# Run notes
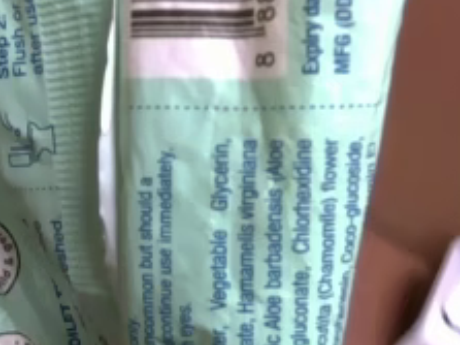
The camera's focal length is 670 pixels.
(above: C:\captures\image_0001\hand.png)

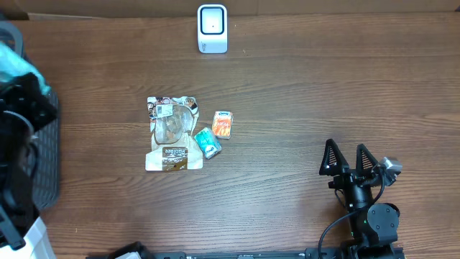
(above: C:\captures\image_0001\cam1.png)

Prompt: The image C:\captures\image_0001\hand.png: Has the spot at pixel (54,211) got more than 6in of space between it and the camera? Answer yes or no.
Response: No.

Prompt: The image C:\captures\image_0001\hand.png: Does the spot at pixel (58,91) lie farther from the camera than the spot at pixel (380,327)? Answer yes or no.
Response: No.

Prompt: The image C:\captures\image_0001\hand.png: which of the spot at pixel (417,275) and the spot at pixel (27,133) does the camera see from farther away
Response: spot at pixel (417,275)

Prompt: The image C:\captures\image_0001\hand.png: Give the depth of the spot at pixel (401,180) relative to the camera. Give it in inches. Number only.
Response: 27.6

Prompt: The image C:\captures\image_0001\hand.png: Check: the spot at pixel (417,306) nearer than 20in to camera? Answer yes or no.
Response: No.

